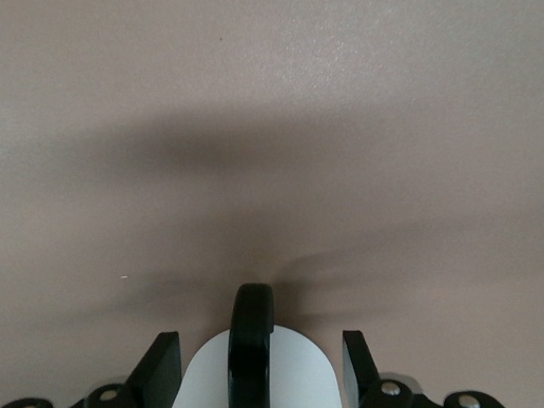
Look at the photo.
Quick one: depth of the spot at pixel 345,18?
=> 190 mm
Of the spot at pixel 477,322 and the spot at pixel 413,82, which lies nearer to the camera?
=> the spot at pixel 413,82
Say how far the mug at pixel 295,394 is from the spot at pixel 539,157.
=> 167 mm
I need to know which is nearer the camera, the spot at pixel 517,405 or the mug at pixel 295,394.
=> the mug at pixel 295,394
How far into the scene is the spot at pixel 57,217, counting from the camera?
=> 221 mm
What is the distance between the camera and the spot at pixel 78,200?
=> 218 mm
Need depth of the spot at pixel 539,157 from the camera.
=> 201 mm
